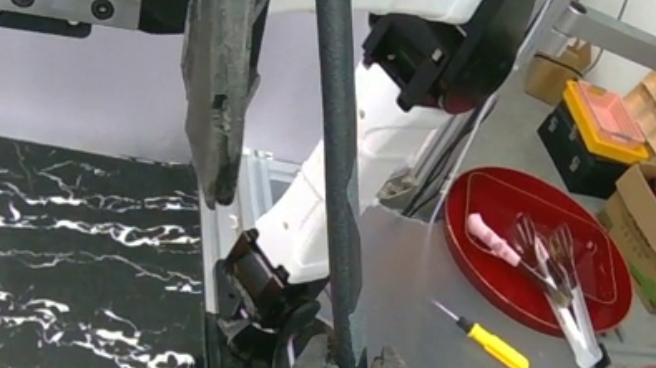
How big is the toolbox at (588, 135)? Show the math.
True span ≈ 39.6 cm
Endpoints: (563, 98), (617, 179)
Span in pixels = √((617 - 563)² + (179 - 98)²) = 97 px
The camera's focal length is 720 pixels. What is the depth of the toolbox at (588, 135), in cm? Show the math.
Distance from the camera = focal length · true span / span in pixels = 720 · 39.6 / 97 = 293.9 cm
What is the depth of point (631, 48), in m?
0.842
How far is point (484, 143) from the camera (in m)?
2.759
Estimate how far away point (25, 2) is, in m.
0.190
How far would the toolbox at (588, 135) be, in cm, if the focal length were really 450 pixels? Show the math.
Distance from the camera = focal length · true span / span in pixels = 450 · 39.6 / 97 = 183.7 cm
